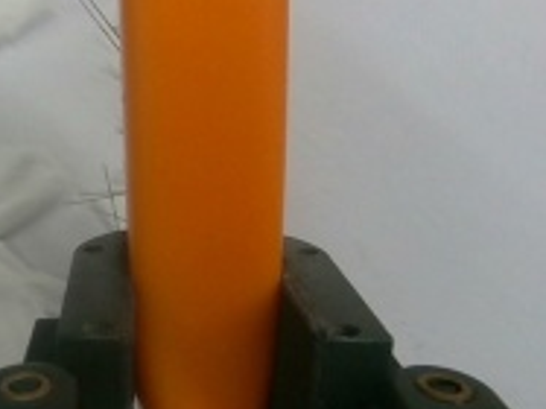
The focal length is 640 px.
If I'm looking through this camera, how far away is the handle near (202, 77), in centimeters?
8.3
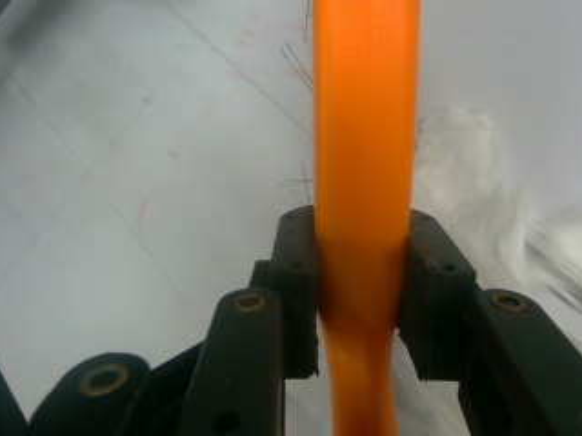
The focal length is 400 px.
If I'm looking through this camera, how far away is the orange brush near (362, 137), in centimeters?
8.2
